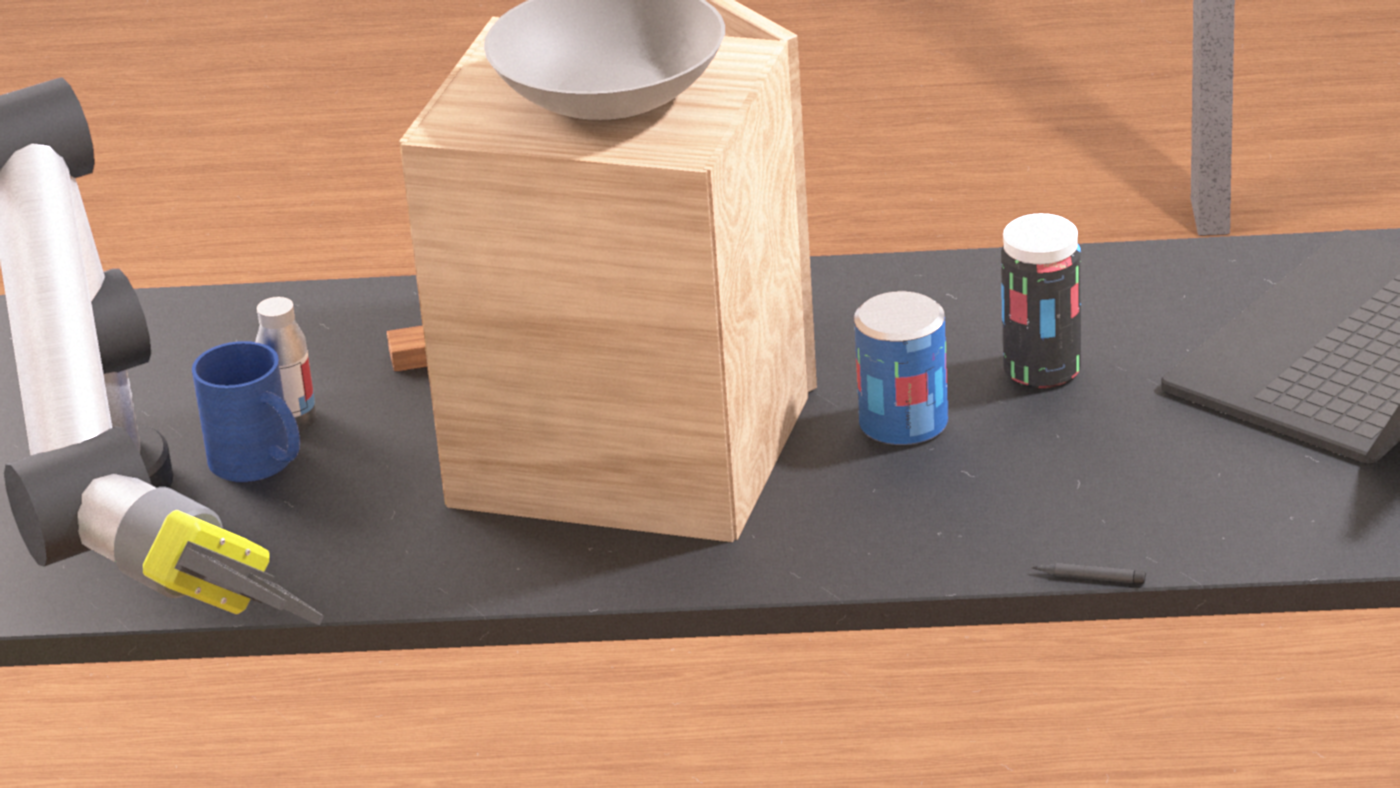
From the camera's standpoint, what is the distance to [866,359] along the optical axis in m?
2.87

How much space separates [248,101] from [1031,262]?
2.83 metres

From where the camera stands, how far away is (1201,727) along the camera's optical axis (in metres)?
4.05

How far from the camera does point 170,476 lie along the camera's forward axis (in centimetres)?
291.8

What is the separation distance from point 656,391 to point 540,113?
0.23 m

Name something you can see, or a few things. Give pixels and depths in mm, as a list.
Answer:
- mug [244, 411]: 2889 mm
- jar [1041, 301]: 2913 mm

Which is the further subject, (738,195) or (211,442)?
(211,442)

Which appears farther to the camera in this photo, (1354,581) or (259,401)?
(259,401)

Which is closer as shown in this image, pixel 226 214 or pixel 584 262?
pixel 584 262

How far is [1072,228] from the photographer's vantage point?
2915 mm

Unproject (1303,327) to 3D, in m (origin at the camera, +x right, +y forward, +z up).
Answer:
(0.516, 2.998, 0.057)

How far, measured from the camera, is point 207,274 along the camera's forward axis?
16.653ft

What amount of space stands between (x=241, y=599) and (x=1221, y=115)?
2.57 metres

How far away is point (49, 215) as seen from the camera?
2.74 metres

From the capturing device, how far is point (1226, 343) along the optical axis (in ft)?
9.79

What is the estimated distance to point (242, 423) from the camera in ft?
9.50

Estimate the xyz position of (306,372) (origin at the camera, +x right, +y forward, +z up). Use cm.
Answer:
(-33.3, 296.6, 1.8)

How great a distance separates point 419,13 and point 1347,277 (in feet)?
9.58
